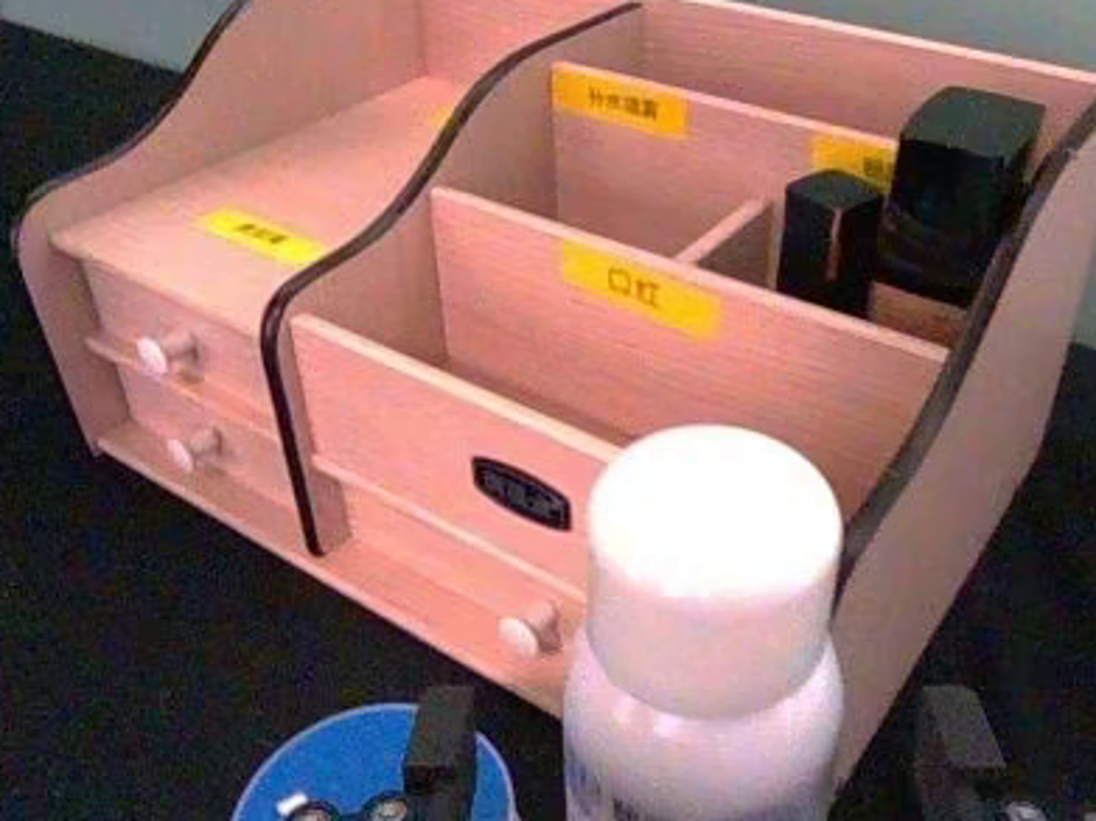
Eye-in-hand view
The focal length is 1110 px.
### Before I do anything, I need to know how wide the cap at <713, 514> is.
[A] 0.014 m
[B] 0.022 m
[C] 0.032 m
C

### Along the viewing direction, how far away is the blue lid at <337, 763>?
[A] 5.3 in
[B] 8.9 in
B

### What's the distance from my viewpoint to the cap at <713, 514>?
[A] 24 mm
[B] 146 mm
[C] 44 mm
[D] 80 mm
B

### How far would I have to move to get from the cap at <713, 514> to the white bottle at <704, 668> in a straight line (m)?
0.020 m.

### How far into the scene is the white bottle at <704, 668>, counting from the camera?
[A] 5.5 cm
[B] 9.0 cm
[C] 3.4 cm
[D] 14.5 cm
D

